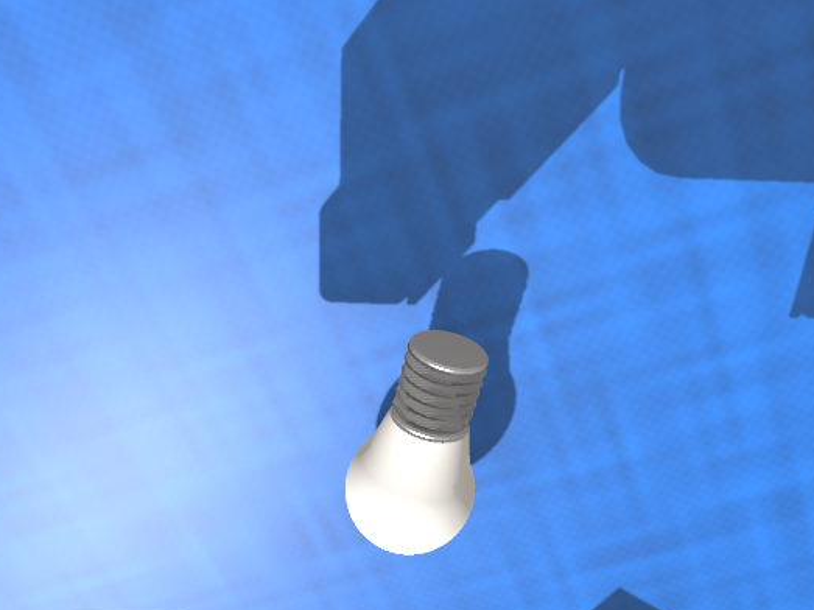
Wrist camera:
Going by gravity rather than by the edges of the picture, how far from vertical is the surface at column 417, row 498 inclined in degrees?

Approximately 61°.

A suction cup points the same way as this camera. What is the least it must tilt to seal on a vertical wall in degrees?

Approximately 66°.

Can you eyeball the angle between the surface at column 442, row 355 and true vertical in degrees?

Approximately 0°.

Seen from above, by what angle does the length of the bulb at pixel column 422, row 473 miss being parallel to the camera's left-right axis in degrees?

Approximately 77°.

